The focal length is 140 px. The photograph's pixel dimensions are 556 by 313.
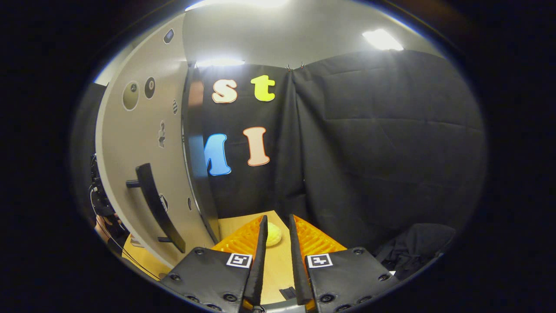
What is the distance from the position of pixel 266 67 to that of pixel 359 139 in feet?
3.180

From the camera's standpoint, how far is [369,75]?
21.28 inches

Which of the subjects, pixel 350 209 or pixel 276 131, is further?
pixel 276 131

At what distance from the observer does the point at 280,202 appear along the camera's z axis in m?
1.070

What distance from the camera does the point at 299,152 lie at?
100.4 centimetres

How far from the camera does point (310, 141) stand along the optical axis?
91.0 cm

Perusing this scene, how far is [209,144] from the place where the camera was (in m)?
0.809

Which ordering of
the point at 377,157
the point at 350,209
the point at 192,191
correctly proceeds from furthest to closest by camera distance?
the point at 350,209, the point at 377,157, the point at 192,191

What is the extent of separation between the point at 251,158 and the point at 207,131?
0.368m

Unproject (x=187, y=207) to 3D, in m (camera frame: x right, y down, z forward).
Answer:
(-0.246, 0.146, 0.294)

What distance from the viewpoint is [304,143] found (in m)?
0.939

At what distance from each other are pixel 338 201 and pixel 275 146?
2.020 feet

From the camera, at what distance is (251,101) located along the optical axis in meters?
0.906

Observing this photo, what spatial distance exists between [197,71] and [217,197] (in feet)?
2.807

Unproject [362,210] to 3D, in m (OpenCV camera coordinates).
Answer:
(0.516, 0.350, 0.684)

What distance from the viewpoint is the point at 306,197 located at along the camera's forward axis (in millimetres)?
1032

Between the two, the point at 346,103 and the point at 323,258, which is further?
the point at 346,103

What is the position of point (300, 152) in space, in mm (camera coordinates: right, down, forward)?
(160, -62, 1001)

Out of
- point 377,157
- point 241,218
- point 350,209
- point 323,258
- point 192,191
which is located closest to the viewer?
point 323,258

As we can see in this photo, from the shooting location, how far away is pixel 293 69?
0.955m

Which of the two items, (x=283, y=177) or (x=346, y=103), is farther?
(x=283, y=177)

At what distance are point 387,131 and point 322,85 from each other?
544mm

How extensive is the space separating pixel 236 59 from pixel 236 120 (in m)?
0.633
